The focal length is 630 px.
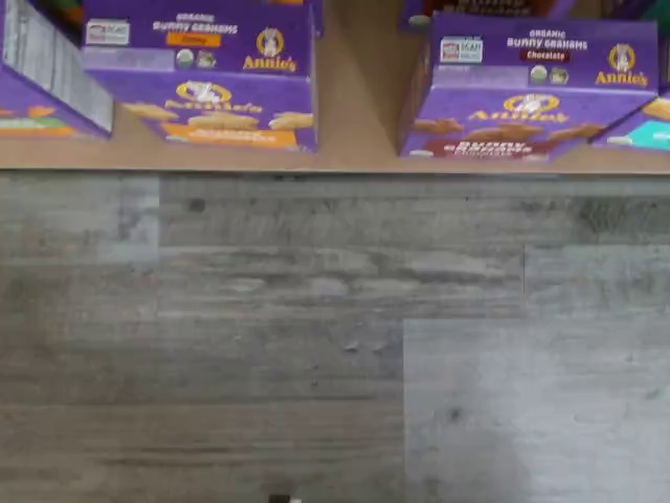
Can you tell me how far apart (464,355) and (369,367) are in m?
0.097

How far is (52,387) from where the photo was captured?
629 mm

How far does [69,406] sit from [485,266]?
0.438 m

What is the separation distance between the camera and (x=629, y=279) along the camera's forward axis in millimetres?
644

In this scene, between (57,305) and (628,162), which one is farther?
(57,305)

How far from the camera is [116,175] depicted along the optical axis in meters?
0.642

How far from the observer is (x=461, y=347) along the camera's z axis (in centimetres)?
63.8

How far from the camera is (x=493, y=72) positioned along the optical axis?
378mm

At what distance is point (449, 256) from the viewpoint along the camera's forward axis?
643mm

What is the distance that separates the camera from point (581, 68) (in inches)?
14.92

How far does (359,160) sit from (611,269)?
0.284 meters

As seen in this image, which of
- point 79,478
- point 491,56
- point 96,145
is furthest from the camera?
point 79,478

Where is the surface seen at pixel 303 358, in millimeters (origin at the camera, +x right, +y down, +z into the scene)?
(-41, 96, 634)

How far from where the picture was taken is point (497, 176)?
0.649 metres

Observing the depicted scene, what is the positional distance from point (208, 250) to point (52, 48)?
0.810ft

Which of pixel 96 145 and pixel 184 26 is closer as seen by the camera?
pixel 184 26

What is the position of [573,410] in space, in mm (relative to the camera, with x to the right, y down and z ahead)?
(230, 147, 636)

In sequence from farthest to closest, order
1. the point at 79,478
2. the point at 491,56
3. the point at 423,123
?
the point at 79,478 > the point at 423,123 > the point at 491,56

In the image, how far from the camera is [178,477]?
2.055ft

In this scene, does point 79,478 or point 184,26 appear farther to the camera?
point 79,478

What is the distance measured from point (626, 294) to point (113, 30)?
0.528 meters

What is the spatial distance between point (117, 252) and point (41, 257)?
0.248ft

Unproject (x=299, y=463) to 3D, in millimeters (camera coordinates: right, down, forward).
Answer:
(-44, 199, 629)
